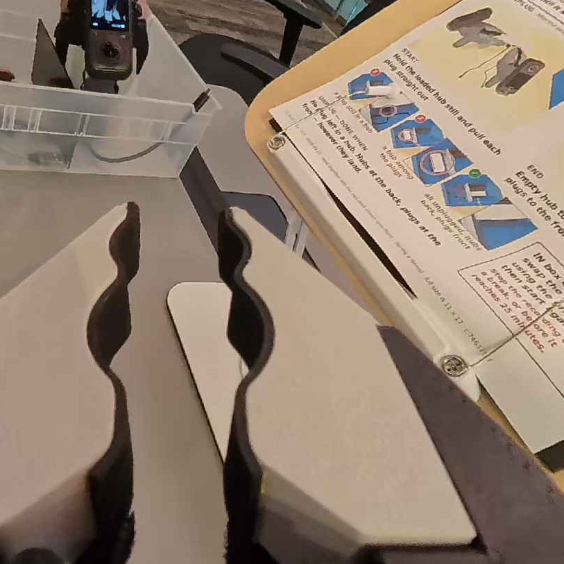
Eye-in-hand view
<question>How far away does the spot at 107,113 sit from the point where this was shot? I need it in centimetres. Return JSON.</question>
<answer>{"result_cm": 51.0}</answer>
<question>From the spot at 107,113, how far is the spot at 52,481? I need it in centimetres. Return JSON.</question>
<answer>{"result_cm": 50.5}</answer>
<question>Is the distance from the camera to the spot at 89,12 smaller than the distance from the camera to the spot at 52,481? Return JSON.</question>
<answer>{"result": false}</answer>
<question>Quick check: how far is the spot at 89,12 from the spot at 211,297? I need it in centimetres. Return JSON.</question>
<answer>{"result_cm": 29.2}</answer>
